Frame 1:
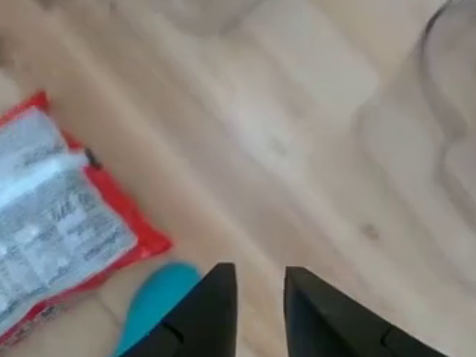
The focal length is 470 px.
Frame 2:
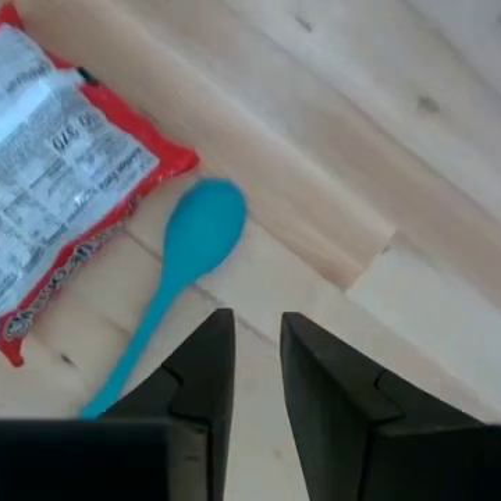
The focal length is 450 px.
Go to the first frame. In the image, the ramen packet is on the left.
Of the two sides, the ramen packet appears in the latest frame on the left.
